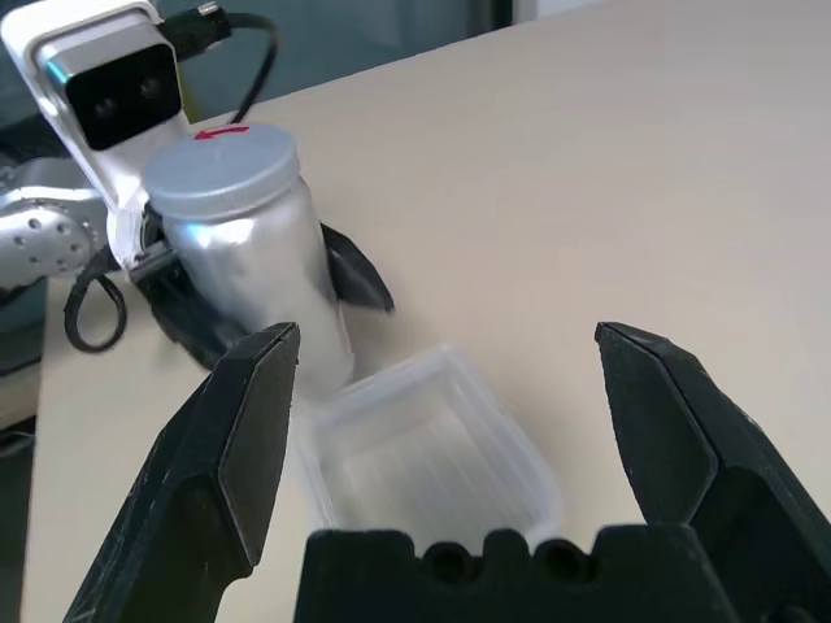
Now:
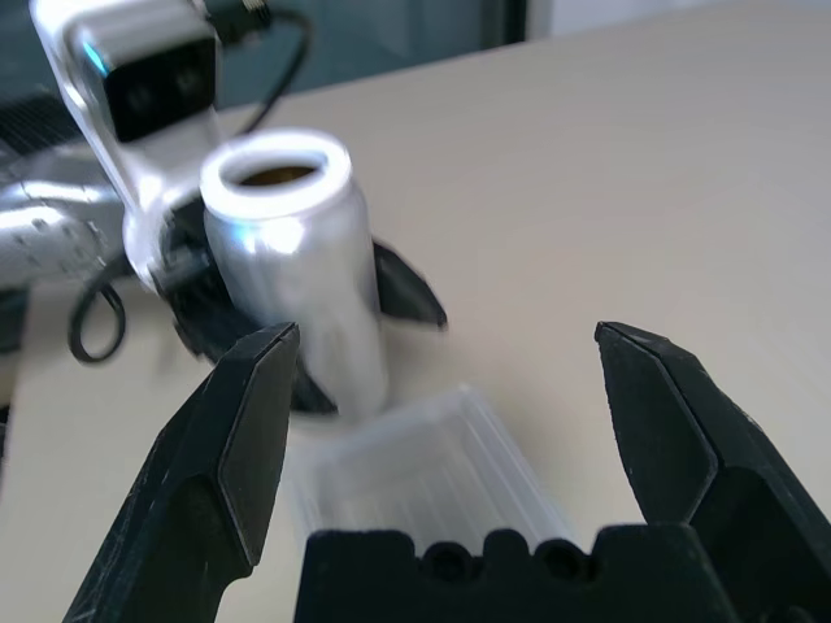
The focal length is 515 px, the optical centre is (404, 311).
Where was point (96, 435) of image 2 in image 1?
[106, 421]
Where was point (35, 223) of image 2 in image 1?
[31, 224]
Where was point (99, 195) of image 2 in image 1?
[88, 194]
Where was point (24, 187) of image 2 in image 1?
[20, 191]
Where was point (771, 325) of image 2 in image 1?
[741, 279]
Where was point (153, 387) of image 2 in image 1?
[157, 375]
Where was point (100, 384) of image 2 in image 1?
[108, 376]
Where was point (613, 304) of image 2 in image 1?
[589, 270]
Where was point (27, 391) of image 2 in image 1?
[42, 386]
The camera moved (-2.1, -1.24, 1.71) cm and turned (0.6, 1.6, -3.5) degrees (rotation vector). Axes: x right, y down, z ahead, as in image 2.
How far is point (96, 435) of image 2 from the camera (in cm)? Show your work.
In image 1: (106, 421)
Lens distortion: small
Corrected for the turn = (106, 421) rotated by (-0.6, -1.6, 3.5) degrees = (79, 409)
Shift in y = 409 - 435 = -26 px
Pixels from centre = 409 - 311 = 98 px
Depth = (focal length × move down - pixels from centre × move ahead) / shift = (515 × (-1.24) - 98 × 1.71) / (-26) = (-638.6 - 167.58) / (-26) = -806.18 / (-26) = 31.0 cm
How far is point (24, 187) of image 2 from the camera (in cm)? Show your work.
In image 1: (20, 191)
Lens distortion: small
Corrected for the turn = (20, 191) rotated by (-0.6, -1.6, 3.5) degrees = (6, 170)
Shift in x = 6 - 24 = -18 px
Pixels from centre = 6 - 404 = -398 px
Depth = (focal length × move right - pixels from centre × move ahead) / shift = (515 × (-2.1) - (-398) × 1.71) / (-18) = (-1081.5 - (-680.58)) / (-18) = -400.92 / (-18) = 22.3 cm
